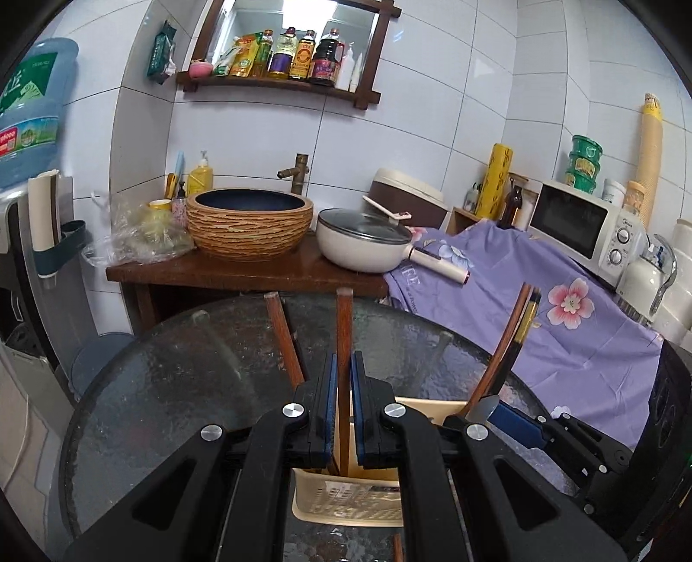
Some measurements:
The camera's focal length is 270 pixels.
The actual distance between pixel <538, 141> and pixel <466, 294> is close to eight hundred sixty millimetres.
Relative to the camera, pixel <466, 294> sits at a depth of six hundred eighty-nine millimetres.
Along the camera's viewing axis, pixel <555, 403> is four hundred forty-nine millimetres out.
Out of pixel <440, 244> and pixel <509, 208>, closest to the camera is pixel <440, 244>.
The distance between the lens and pixel <209, 436> is sixty-three millimetres.
The camera is separated from pixel <522, 314> by one hundred seventy-six millimetres.
